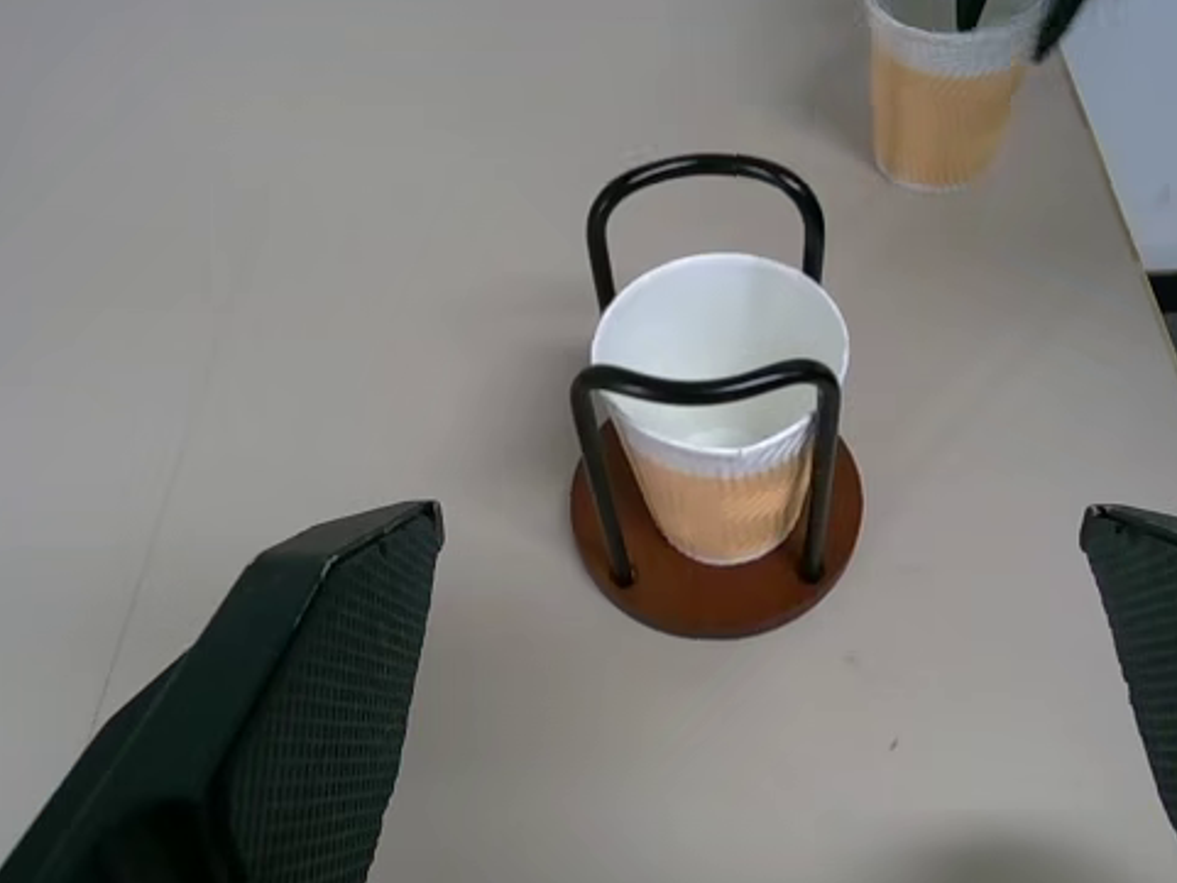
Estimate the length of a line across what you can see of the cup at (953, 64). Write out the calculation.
Physical size ≈ 5.9 cm
Endpoints: (872, 64), (1024, 64)
Apparent size = 1024 − 872 = 152 px
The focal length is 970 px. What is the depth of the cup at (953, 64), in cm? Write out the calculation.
Distance from the camera = focal length × physical size ÷ apparent size = 970 × 5.9 ÷ 152 = 37.7 cm
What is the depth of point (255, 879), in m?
0.063
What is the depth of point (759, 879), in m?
0.288
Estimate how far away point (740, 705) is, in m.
0.315
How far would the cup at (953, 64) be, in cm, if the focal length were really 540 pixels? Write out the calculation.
Distance from the camera = focal length × physical size ÷ apparent size = 540 × 5.9 ÷ 152 = 21.0 cm
